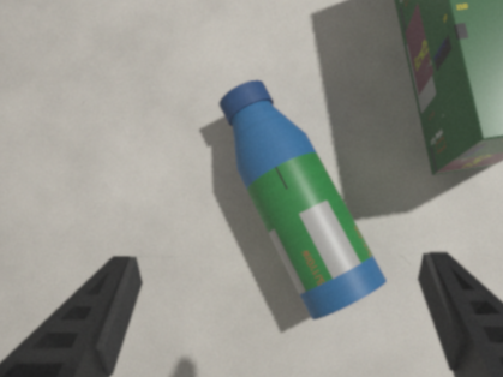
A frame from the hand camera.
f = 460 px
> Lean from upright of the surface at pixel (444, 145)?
0°
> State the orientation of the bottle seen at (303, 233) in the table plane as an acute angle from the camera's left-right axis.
63°
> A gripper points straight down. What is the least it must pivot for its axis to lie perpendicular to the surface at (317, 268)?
19°
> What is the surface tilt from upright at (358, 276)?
66°
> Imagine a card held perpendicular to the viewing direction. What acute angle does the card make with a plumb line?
78°
